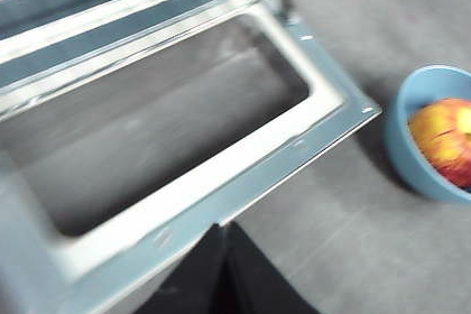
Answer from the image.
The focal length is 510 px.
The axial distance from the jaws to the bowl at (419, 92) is 31.9 cm.
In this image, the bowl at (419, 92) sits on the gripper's right.
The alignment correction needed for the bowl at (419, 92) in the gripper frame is 16.8 cm to the right and 6.8 cm down.
